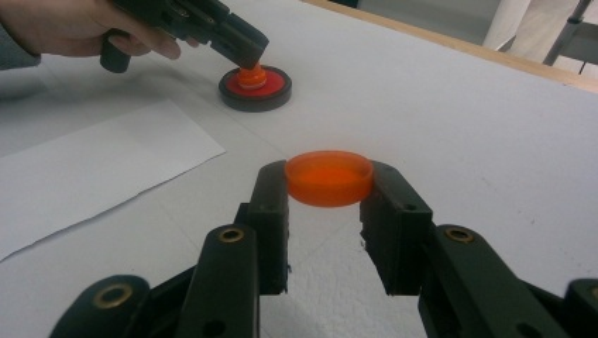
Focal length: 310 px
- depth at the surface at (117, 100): 285 mm
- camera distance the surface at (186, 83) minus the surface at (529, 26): -1792 mm
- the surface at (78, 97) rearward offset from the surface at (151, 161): 61 mm
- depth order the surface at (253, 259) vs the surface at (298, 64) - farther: the surface at (298, 64)
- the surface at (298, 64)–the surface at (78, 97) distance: 223 mm
